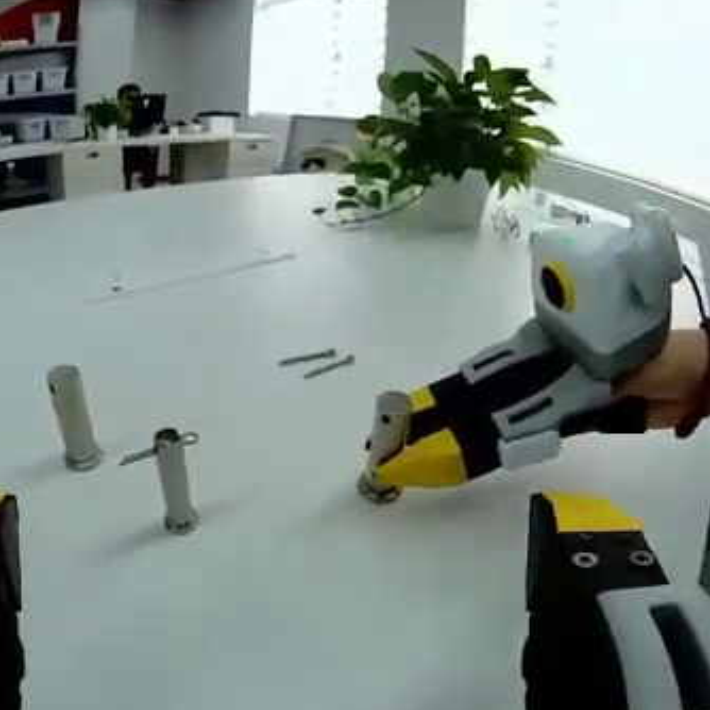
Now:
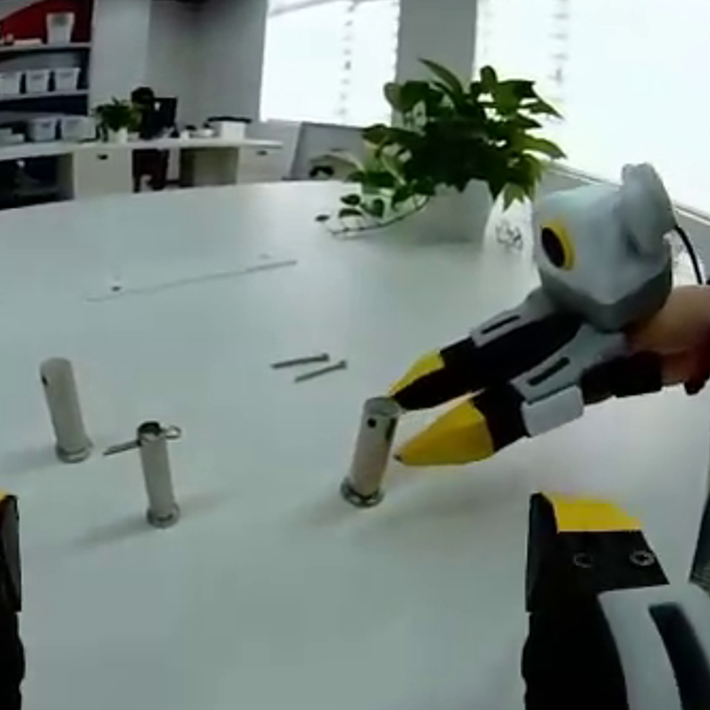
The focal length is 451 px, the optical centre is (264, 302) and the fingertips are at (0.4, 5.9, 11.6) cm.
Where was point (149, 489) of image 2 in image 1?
[167, 497]
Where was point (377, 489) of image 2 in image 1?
[394, 485]
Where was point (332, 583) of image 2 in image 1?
[352, 583]
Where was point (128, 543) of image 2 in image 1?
[144, 550]
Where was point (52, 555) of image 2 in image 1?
[63, 564]
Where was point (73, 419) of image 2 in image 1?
[81, 427]
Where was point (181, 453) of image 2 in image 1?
[197, 457]
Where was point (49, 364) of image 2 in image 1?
[57, 372]
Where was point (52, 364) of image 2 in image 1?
[59, 372]
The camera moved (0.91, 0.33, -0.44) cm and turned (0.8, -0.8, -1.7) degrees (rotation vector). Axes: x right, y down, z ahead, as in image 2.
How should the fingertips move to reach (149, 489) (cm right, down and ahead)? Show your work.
In image 1: (167, 497)
Lens distortion: large, but it has little effect on this depth
With the camera's turn undone = (167, 497) rotated by (-0.8, 0.8, 1.7) degrees = (167, 501)
Shift in x = 167 - 149 = 18 px
Pixels from centre = 167 - 264 = -97 px
Depth = (focal length * move right - pixels from centre * move ahead) / shift = (451 * 0.91 - (-97) * (-0.44)) / 18 = (410.41 - 42.68) / 18 = 367.73 / 18 = 20.4 cm
Right of the camera: about -5.7 cm
Down from the camera: about 9.3 cm
From the fingertips = (right, down, depth) - fingertips = (-5.7, 9.3, 20.4) - (0.4, 5.9, 11.6) = (-6.1, 3.4, 8.8) cm
Between the fingers? no
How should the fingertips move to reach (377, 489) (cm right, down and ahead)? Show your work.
In image 1: (394, 485)
Lens distortion: too large to triangulate
Depth: about 23.9 cm
Right of the camera: about 6.6 cm
Down from the camera: about 10.9 cm
From the fingertips = (right, down, depth) - fingertips = (6.6, 10.9, 23.9) - (0.4, 5.9, 11.6) = (6.2, 5.0, 12.3) cm
Between the fingers? no
